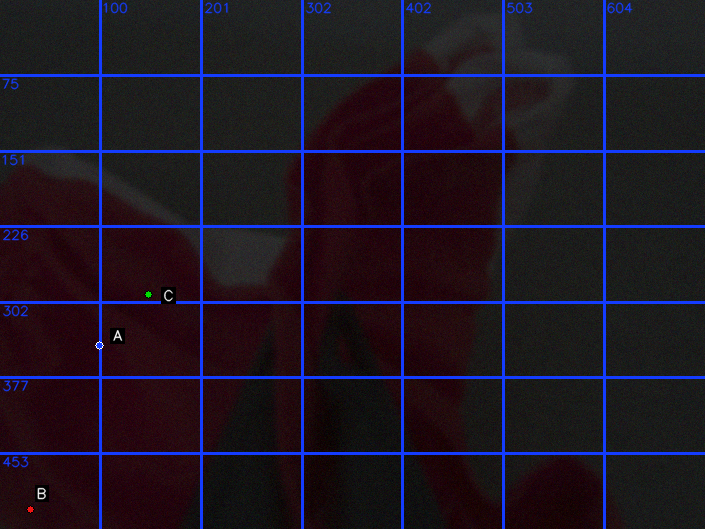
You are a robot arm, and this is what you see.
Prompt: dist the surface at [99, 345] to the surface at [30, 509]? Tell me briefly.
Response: It comes to 2.3 inches.

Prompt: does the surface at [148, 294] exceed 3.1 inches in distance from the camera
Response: Yes

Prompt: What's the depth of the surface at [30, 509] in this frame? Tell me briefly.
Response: Somewhere near 5.8 inches.

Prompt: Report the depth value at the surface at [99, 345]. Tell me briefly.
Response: Around 6.3 inches.

